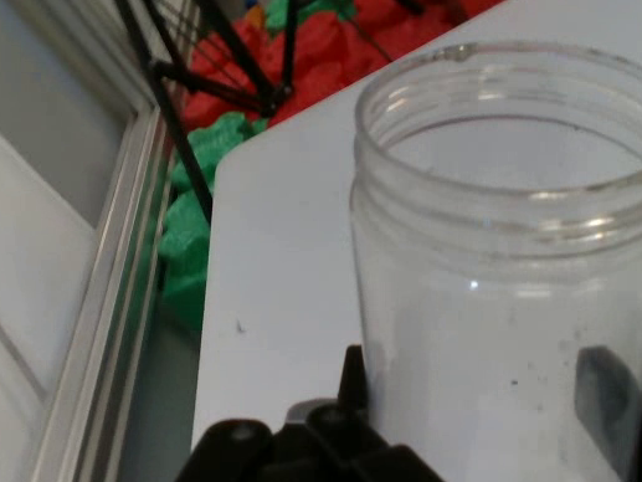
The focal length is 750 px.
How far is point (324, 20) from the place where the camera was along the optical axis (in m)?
1.095

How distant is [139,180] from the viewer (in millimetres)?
959

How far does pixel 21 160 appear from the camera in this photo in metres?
0.877

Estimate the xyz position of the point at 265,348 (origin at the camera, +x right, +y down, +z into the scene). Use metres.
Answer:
(-0.044, 0.085, 0.592)

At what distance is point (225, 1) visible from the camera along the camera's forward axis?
1659 millimetres

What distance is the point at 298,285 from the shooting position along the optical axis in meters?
0.626

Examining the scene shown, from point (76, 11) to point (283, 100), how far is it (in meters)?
0.319

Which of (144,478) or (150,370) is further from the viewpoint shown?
(150,370)

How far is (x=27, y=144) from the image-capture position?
902 mm

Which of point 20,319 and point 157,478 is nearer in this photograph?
point 20,319

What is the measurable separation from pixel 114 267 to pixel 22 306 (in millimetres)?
102

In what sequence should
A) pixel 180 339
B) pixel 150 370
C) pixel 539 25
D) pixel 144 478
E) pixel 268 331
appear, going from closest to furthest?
pixel 268 331 → pixel 539 25 → pixel 144 478 → pixel 150 370 → pixel 180 339

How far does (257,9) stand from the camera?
130.6 cm

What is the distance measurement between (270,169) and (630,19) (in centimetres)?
36.4

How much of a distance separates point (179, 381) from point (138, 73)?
1.493 ft

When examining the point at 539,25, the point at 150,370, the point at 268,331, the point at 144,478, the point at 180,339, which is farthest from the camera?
the point at 180,339

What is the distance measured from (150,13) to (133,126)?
166 millimetres

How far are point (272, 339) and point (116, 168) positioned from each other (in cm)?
51.1

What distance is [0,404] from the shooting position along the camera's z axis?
69.5cm

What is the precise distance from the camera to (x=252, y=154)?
82.0cm

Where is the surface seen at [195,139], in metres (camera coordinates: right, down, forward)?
(-0.171, -0.139, 1.036)

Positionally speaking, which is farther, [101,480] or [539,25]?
[539,25]

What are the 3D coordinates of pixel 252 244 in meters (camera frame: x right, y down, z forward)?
(-0.064, 0.003, 0.703)
